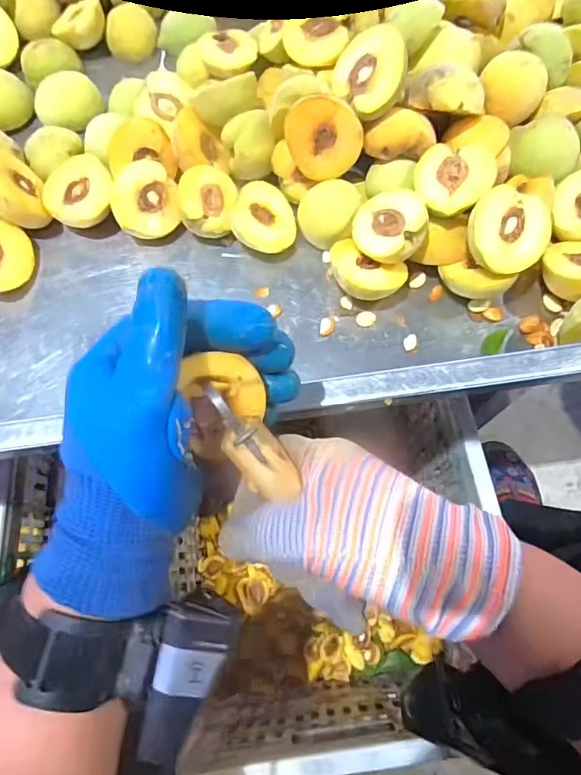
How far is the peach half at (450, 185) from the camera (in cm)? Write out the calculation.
Endpoints: (413, 180), (496, 180)
Actual span ≈ 6.3 cm
Apparent span = 496 - 413 = 83 px
Focal length ≈ 480 px
Distance from the camera = focal length · actual span / apparent span = 480 · 6.3 / 83 = 36.4 cm
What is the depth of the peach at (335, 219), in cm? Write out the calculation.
Endpoints: (344, 179), (315, 247)
Actual span ≈ 6.3 cm
Apparent span = √((344 - 315)² + (247 - 179)²) = 74 px
Distance from the camera = focal length · actual span / apparent span = 480 · 6.3 / 74 = 40.9 cm
